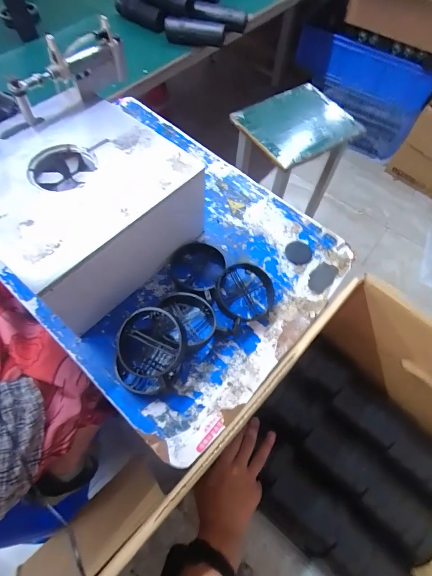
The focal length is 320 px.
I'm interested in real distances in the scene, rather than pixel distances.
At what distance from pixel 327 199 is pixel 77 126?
145.9 centimetres

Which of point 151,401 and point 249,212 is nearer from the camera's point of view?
point 151,401

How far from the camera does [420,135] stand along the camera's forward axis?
60.89 inches

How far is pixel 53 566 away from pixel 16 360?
1.807 ft

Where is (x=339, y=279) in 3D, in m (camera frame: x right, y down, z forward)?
(0.227, -0.016, 0.580)

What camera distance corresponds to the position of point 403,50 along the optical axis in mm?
1448

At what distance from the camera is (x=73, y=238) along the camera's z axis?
410mm

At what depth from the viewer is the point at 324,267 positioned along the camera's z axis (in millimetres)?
594

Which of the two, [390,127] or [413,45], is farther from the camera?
[390,127]

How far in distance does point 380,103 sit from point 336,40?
38.7 centimetres

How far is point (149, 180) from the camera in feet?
1.52

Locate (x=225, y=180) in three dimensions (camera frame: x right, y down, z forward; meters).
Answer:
(0.022, -0.237, 0.696)

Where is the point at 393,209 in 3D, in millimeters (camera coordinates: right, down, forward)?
(942, -419, 1677)

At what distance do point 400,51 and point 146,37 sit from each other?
1.21 m

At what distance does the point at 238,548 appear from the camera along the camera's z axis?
0.57 m

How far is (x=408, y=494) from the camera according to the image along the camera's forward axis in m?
0.56

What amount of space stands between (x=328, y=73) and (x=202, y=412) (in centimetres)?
181.5

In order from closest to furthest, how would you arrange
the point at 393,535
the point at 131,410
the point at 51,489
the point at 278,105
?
the point at 131,410 < the point at 393,535 < the point at 51,489 < the point at 278,105

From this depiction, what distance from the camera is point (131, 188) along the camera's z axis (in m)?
0.46

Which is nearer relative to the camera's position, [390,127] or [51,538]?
[51,538]

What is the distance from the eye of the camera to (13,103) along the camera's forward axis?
0.69 meters

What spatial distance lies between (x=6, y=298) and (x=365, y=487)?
2.500 ft

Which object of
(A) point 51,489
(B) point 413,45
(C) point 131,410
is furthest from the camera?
(B) point 413,45
